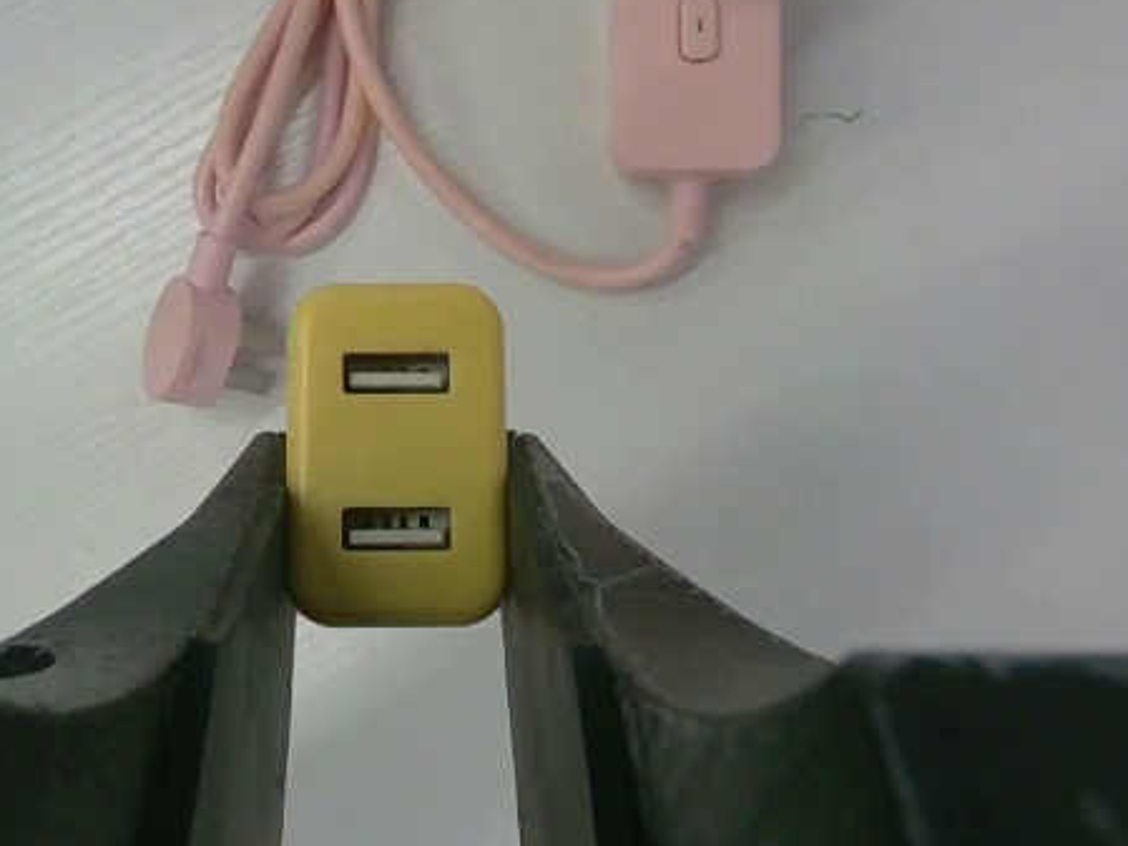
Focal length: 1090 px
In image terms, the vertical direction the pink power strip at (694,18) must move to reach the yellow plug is down.
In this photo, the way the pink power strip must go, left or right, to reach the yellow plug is left.
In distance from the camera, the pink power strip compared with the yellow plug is farther.
